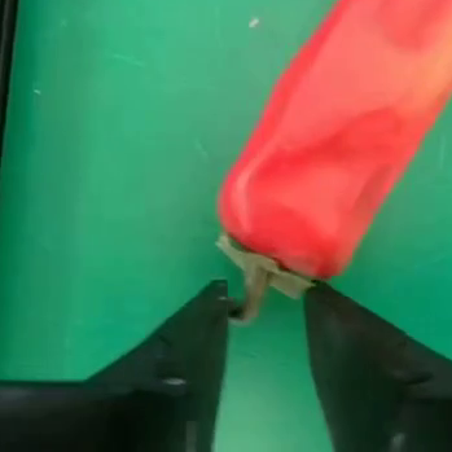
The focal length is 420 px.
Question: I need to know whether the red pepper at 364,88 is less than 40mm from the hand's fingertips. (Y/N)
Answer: N

